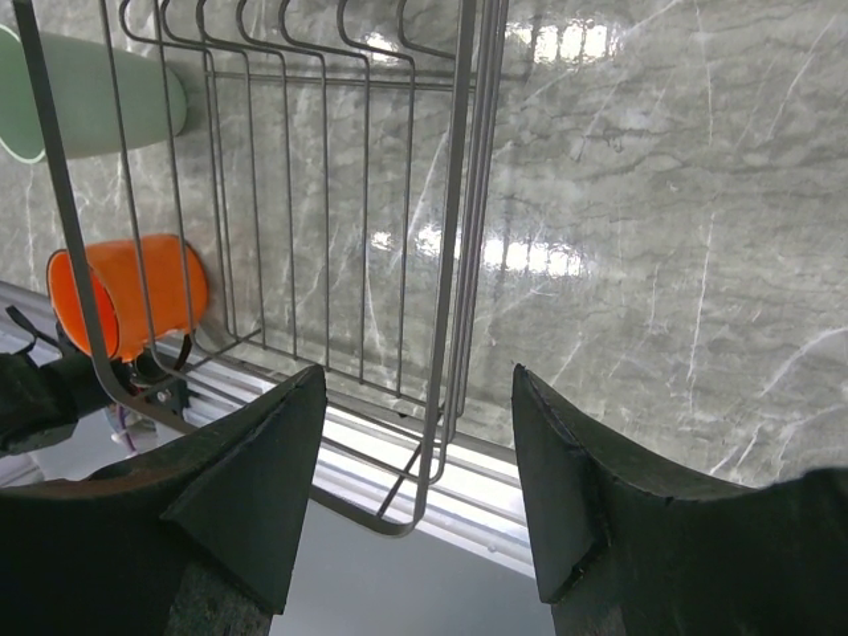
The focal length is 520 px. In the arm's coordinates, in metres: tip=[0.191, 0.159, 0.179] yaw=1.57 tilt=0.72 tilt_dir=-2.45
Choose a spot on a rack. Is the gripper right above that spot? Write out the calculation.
Rack: at (411, 398)
Where the gripper would land: (577, 258)
Gap right in the image ≈ -0.109 m
Gap up in the image ≈ -0.114 m
Image right, in the arm's axes = (cos(yaw), sin(yaw)) = (cos(1.57), sin(1.57)) = (0.001, 1.000)
Image up, in the arm's axes = (-sin(yaw), cos(yaw)) = (-1.000, 0.001)
Move = gap right × image right + gap up × image up = -0.109 × (0.001, 1.000) + (-0.114) × (-1.000, 0.001) = (0.114, -0.109) m
Goal = tip + move = (0.191, 0.159) + (0.114, -0.109) = (0.305, 0.050) m
Length of the move = √(0.114² + (-0.109)²) = 0.158 m
Lined up (within 0.02 m)? 0.158 ≥ 0.02, so no
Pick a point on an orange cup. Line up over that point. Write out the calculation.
Orange cup: at (113, 264)
Where the gripper would land: (577, 258)
Gap right in the image ≈ -0.320 m
Gap up in the image ≈ -0.023 m
Image right, in the arm's axes = (cos(yaw), sin(yaw)) = (cos(1.57), sin(1.57)) = (0.001, 1.000)
Image up, in the arm's axes = (-sin(yaw), cos(yaw)) = (-1.000, 0.001)
Move = gap right × image right + gap up × image up = -0.320 × (0.001, 1.000) + (-0.023) × (-1.000, 0.001) = (0.023, -0.320) m
Goal = tip + move = (0.191, 0.159) + (0.023, -0.320) = (0.214, -0.161) m
Length of the move = √(0.023² + (-0.320)²) = 0.321 m
Lined up before moving (within 0.02 m)? 0.321 ≥ 0.02, so no
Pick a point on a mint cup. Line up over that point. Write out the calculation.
Mint cup: at (77, 62)
Where the gripper would land: (577, 258)
Gap right in the image ≈ -0.288 m
Gap up in the image ≈ 0.109 m
Image right, in the arm's axes = (cos(yaw), sin(yaw)) = (cos(1.57), sin(1.57)) = (0.001, 1.000)
Image up, in the arm's axes = (-sin(yaw), cos(yaw)) = (-1.000, 0.001)
Move = gap right × image right + gap up × image up = -0.288 × (0.001, 1.000) + 0.109 × (-1.000, 0.001) = (-0.109, -0.288) m
Goal = tip + move = (0.191, 0.159) + (-0.109, -0.288) = (0.082, -0.129) m
Length of the move = √((-0.109)² + (-0.288)²) = 0.308 m
Lined up before moving (within 0.02 m)? 0.308 ≥ 0.02, so no
